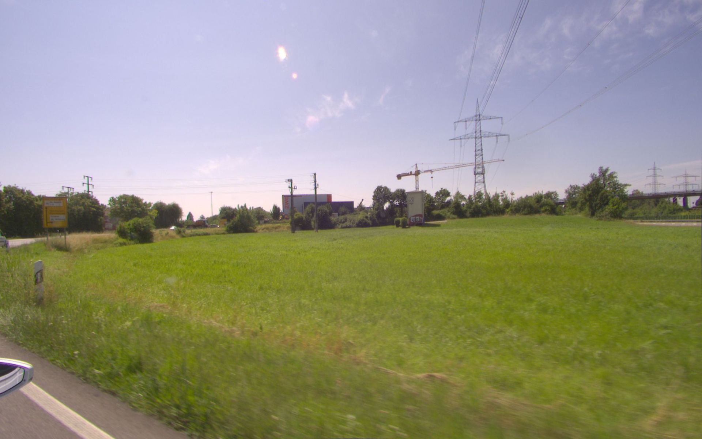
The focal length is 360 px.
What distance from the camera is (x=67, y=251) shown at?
31389 millimetres

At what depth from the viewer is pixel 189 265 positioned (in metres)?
22.0

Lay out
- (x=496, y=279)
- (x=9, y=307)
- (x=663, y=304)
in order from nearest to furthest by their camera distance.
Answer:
(x=9, y=307), (x=663, y=304), (x=496, y=279)

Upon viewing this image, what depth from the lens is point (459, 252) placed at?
25.0 m

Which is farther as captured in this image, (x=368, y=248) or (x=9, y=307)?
(x=368, y=248)

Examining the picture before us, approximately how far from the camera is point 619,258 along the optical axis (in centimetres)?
1858

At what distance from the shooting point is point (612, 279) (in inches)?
510

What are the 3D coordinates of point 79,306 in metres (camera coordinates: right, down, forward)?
(-5.61, 1.59, 7.41)

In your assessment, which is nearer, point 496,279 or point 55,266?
point 496,279

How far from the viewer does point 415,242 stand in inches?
1505

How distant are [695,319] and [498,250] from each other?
17676 mm

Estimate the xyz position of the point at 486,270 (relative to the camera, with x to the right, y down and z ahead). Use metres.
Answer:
(6.18, 1.93, 16.46)

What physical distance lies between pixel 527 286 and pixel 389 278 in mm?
5332

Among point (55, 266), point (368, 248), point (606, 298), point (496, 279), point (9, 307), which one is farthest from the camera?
point (368, 248)

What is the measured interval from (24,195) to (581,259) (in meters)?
73.6

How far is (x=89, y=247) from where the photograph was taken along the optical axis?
40.6m

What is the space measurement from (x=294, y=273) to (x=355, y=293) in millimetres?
6838

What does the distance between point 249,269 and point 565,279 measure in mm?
14018

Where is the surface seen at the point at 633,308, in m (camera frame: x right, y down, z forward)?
(6.93, 1.95, 8.83)

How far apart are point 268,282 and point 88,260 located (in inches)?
885

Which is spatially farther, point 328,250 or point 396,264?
point 328,250

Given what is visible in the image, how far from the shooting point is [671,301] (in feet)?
31.0

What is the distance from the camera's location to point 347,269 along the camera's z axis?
60.2 feet
